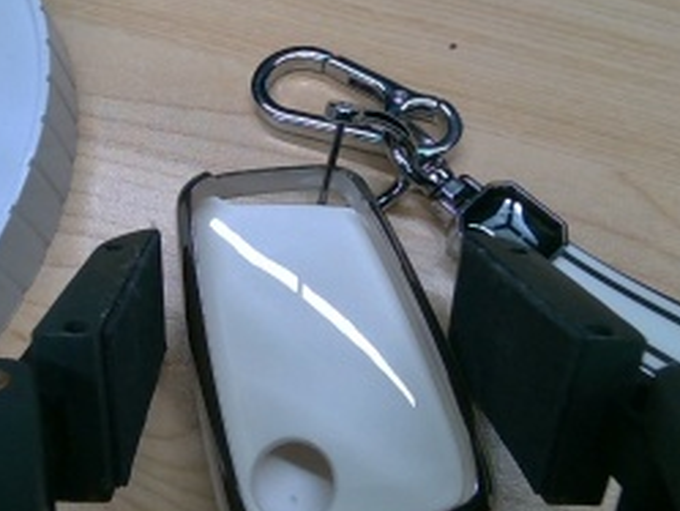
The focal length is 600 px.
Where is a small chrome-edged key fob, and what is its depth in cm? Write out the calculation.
Pixel: (348, 465)
Edges: (200, 386), (441, 337)
Size in the image = √((441 - 200)² + (386 - 337)²) = 246 px
Actual size ≈ 3.4 cm
Depth = focal length · actual size / size in the image = 600 · 3.4 / 246 = 8.3 cm
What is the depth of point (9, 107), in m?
0.12
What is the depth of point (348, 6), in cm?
14.4
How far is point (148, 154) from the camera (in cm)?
12.8
